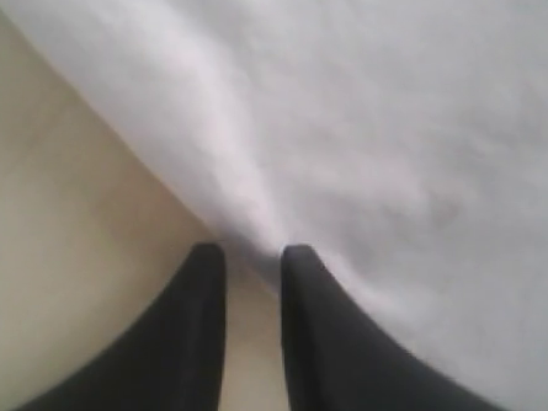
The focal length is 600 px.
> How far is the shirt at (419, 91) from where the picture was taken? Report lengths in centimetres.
12.6
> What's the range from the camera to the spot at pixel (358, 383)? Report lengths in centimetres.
7.6
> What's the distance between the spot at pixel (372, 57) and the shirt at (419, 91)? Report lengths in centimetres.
1.3
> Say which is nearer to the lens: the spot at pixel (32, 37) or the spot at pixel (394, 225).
spot at pixel (32, 37)
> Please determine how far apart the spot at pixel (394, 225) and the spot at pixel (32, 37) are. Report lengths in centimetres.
8.4
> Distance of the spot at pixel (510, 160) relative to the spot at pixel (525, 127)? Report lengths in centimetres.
0.8
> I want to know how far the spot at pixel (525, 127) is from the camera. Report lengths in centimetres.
13.4
